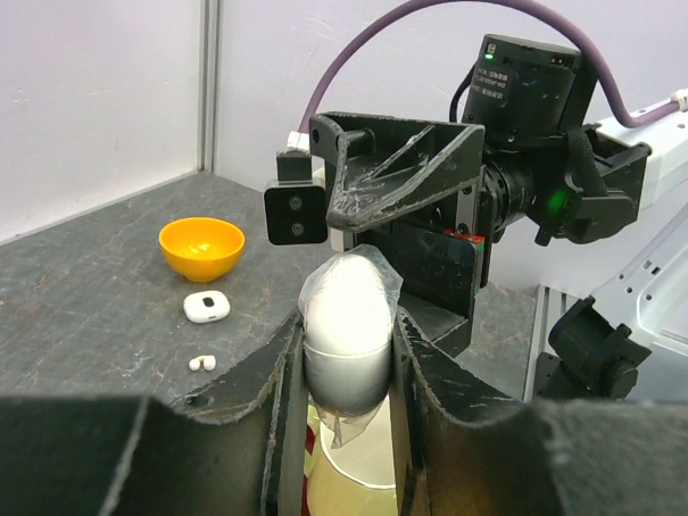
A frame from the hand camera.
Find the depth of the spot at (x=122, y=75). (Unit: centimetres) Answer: 72.8
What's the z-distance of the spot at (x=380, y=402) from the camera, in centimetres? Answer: 12.4
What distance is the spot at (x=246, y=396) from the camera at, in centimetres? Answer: 8.0
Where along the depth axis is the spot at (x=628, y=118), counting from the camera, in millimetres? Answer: 302
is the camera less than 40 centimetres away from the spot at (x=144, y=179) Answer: No.
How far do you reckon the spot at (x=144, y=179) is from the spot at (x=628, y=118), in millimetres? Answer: 796
